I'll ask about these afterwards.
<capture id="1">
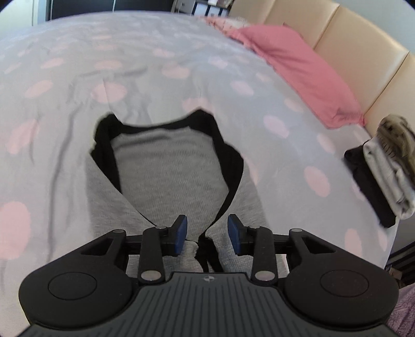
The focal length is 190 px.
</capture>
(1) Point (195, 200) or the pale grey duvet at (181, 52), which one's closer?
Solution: point (195, 200)
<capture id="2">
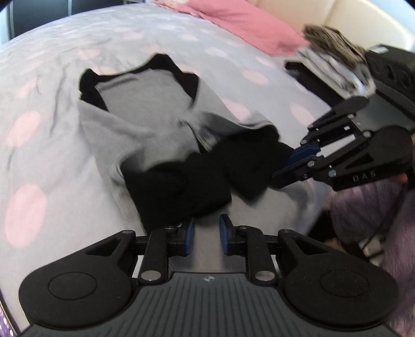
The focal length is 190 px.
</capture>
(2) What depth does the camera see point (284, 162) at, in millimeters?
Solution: 208
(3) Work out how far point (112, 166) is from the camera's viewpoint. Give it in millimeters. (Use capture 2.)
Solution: 180
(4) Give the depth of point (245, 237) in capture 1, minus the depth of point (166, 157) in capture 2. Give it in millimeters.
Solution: -98
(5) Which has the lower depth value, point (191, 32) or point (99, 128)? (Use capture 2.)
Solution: point (99, 128)
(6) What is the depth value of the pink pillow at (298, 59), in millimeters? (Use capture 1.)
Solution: 681
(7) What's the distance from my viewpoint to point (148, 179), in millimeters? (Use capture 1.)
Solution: 231
